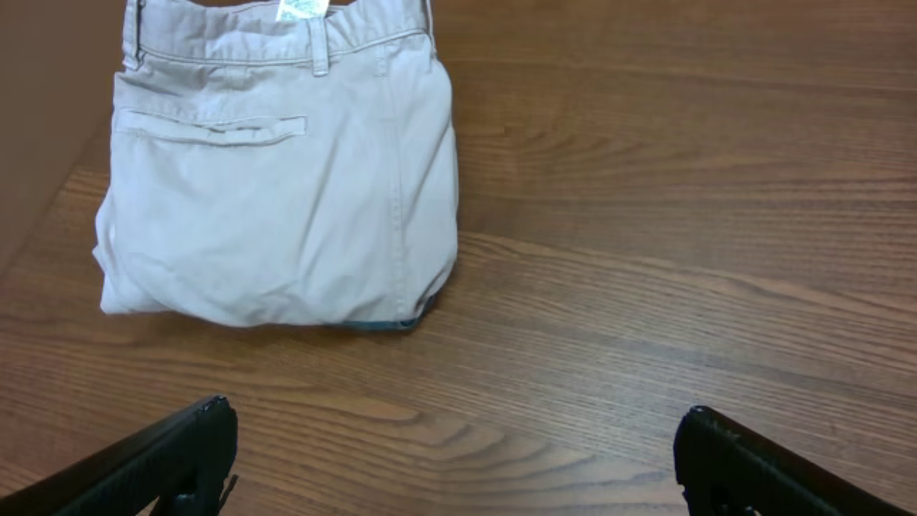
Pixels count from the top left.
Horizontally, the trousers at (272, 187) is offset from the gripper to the left.
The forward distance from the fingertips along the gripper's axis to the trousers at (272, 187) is 243 mm.
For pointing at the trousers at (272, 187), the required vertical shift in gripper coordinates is down.
